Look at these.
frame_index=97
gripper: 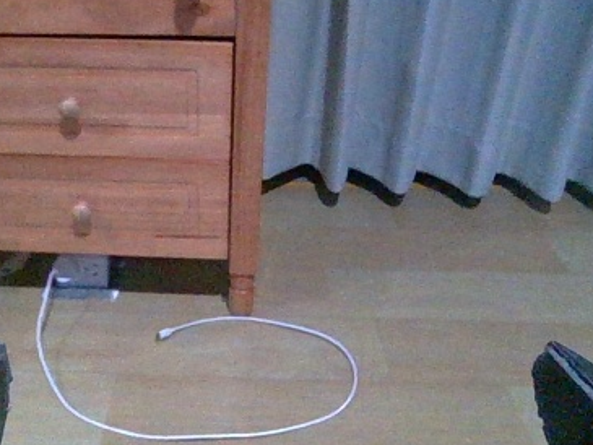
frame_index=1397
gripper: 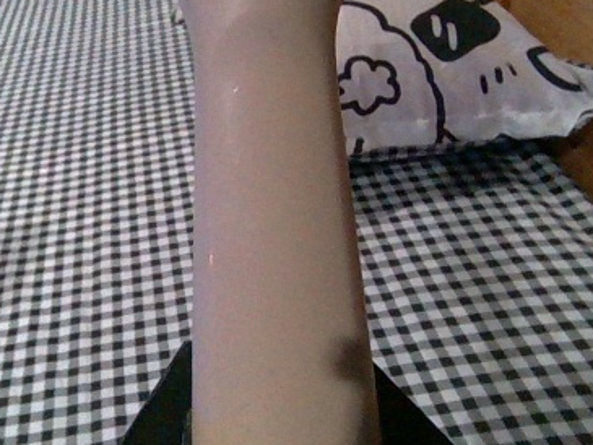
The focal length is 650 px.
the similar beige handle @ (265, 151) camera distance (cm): 9.2
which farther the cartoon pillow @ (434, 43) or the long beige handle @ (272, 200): cartoon pillow
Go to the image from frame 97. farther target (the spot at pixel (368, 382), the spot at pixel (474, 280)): spot at pixel (474, 280)
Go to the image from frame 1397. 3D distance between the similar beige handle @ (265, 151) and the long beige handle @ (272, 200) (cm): 0.8
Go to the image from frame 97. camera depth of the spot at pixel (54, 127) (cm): 76.7
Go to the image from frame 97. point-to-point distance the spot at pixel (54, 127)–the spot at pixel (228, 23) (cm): 24.9
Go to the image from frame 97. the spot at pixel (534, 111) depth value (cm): 114.2
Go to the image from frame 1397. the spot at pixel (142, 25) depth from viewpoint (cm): 107.8
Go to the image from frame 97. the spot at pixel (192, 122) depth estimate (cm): 78.2
